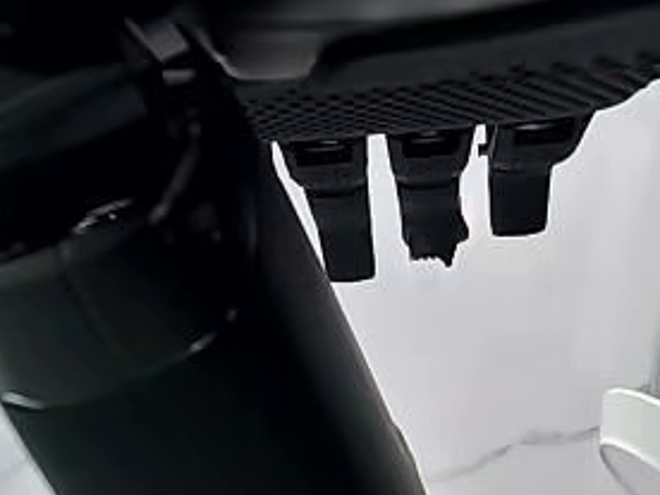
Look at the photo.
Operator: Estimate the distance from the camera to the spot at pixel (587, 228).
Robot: 31.2 inches
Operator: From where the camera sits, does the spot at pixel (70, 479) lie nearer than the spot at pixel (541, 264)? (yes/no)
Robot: yes
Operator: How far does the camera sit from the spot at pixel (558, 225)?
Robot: 31.6 inches
